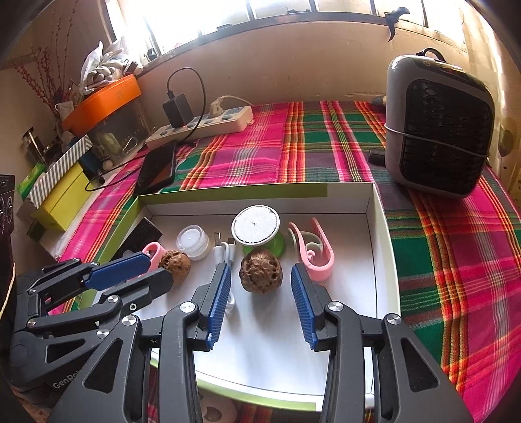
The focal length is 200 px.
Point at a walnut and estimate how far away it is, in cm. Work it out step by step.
Pixel: (261, 270)
Endpoints: (260, 248), (260, 293)
Size in pixels = 293 − 248 = 45 px
True size ≈ 2.9 cm
Distance from the camera = focal length × true size ÷ size in pixels = 200 × 2.9 ÷ 45 = 12.9 cm
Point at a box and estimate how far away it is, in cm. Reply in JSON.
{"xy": [261, 361], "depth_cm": 10.3}
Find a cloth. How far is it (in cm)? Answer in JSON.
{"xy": [317, 132], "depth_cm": 27.2}
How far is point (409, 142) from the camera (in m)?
0.126
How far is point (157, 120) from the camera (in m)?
0.503
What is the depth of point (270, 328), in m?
0.117
